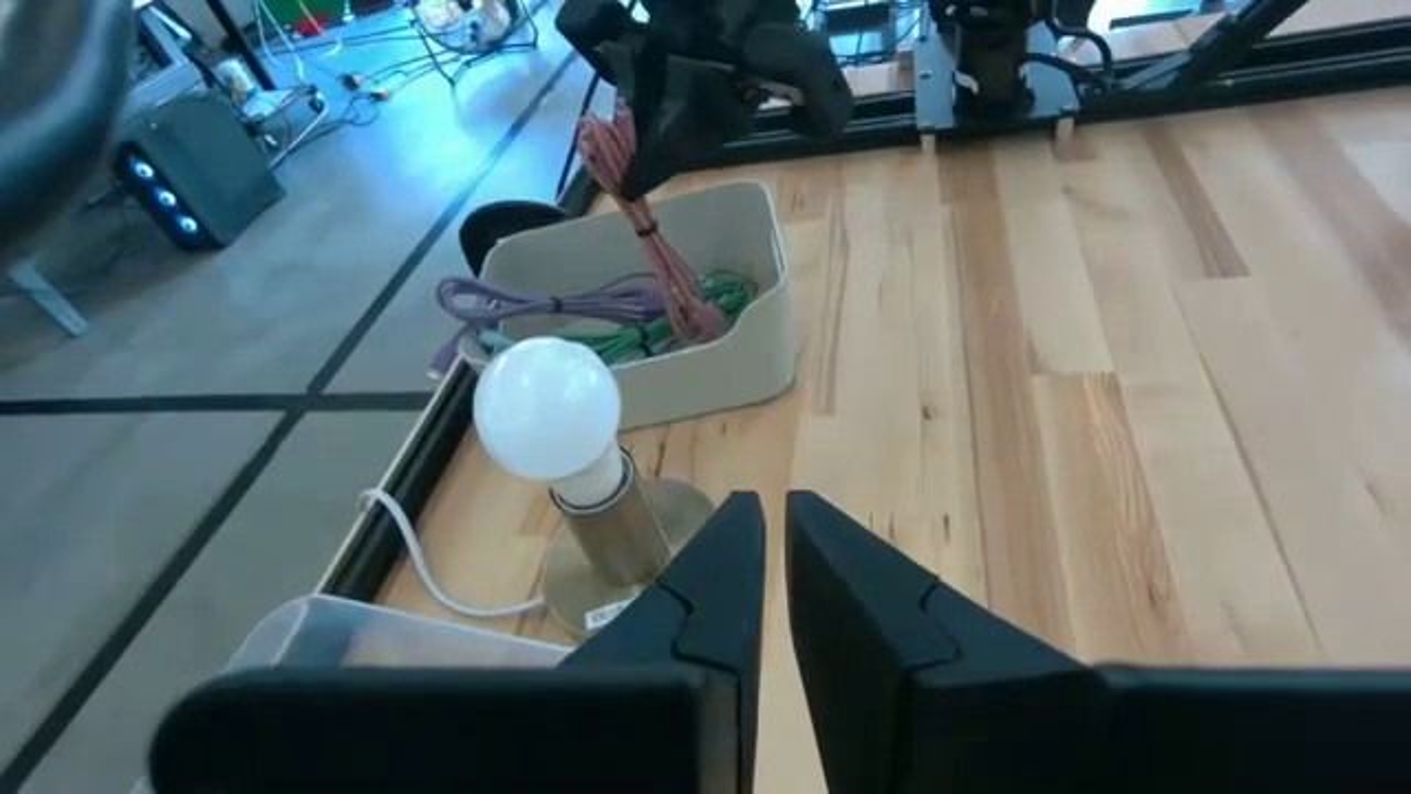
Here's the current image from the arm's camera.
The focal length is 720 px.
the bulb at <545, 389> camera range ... 27.1cm
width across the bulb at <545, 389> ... 5.5cm
